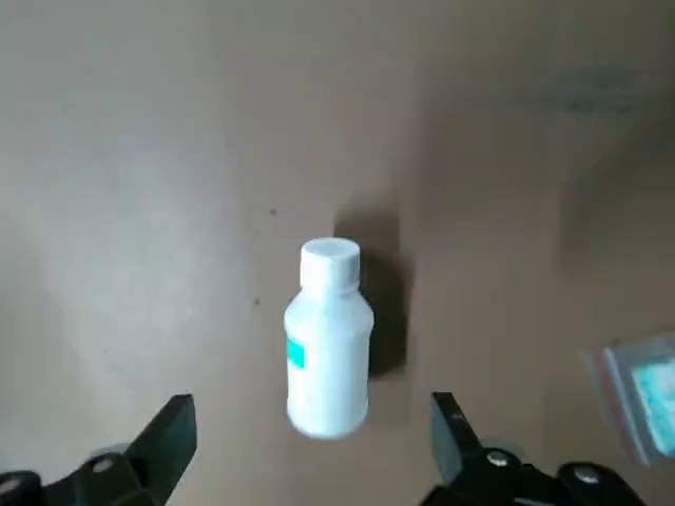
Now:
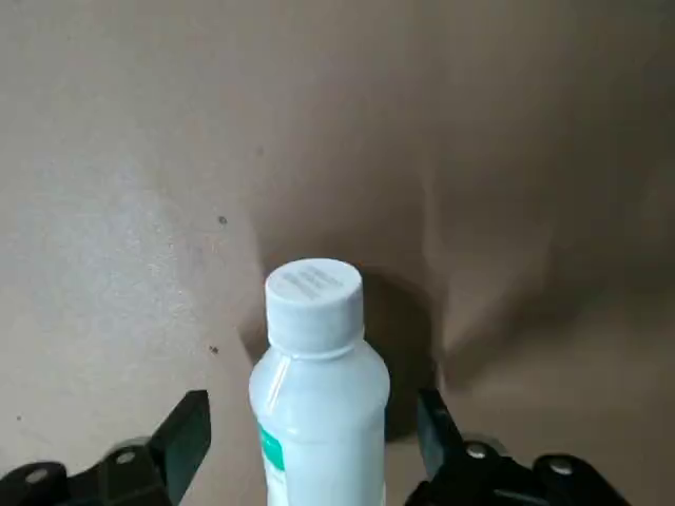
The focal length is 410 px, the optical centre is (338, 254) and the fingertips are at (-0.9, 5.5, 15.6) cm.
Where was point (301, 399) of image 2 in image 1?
[317, 319]
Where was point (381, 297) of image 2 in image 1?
[370, 268]
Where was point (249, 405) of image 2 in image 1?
[283, 330]
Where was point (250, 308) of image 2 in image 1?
[285, 273]
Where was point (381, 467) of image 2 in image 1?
[363, 378]
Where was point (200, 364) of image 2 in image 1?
[247, 311]
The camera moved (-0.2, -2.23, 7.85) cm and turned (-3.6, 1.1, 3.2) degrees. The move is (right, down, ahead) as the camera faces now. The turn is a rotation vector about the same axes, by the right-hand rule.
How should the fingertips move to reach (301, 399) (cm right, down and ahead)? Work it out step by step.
Same point in image 1: (317, 319)
Lens distortion: small
Without the rotation = (317, 319) rotated by (3.6, -1.1, -3.2) degrees = (312, 294)
Shift in y = 294 - 399 = -105 px
Pixels from centre = 294 - 254 = 40 px
Depth = (focal length * move down - pixels from centre * move ahead) / shift = (410 * (-2.23) - 40 * 7.85) / (-105) = (-914.3 - 314) / (-105) = -1228.3 / (-105) = 11.7 cm
Right of the camera = (x - centre x) * depth / focal length = (301 - 338) * 11.7 / 410 = -1.1 cm
Down from the camera = (y - centre y) * depth / focal length = (399 - 254) * 11.7 / 410 = 4.1 cm
Offset = (right, down, depth) - fingertips = (-1.1, 4.1, 11.7) - (-0.9, 5.5, 15.6) = (-0.2, -1.4, -3.9) cm
Would the fingertips close on that exact spot? maybe
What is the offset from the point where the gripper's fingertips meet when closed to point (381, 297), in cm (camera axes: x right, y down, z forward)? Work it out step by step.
Same point in image 1: (370, 268)
Lens distortion: small
Without the rotation = (370, 268) rotated by (3.6, -1.1, -3.2) degrees = (362, 241)
Shift in y = 241 - 297 = -56 px
Pixels from centre = 241 - 254 = -13 px
Depth = (focal length * move down - pixels from centre * move ahead) / shift = (410 * (-2.23) - (-13) * 7.85) / (-56) = (-914.3 - (-102.05)) / (-56) = -812.25 / (-56) = 14.5 cm
Right of the camera = (x - centre x) * depth / focal length = (381 - 338) * 14.5 / 410 = 1.5 cm
Down from the camera = (y - centre y) * depth / focal length = (297 - 254) * 14.5 / 410 = 1.5 cm
Offset = (right, down, depth) - fingertips = (1.5, 1.5, 14.5) - (-0.9, 5.5, 15.6) = (2.4, -4.0, -1.1) cm
Would the fingertips close on that exact spot? no
